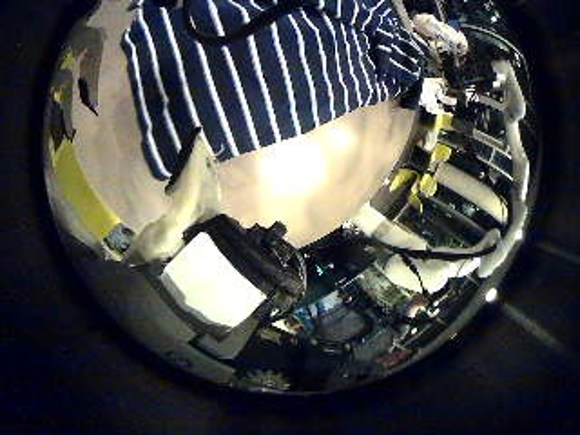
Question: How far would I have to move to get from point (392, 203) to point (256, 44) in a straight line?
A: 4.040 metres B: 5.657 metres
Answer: A

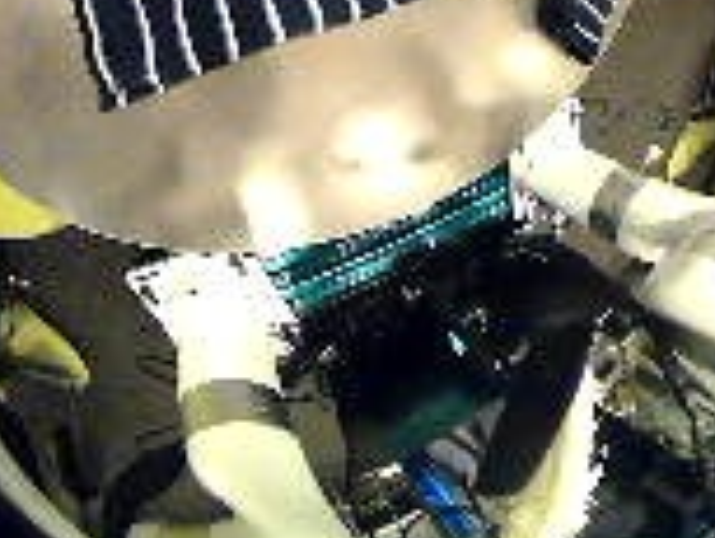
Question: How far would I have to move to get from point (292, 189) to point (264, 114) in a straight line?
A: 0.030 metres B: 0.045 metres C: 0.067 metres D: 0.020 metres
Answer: C

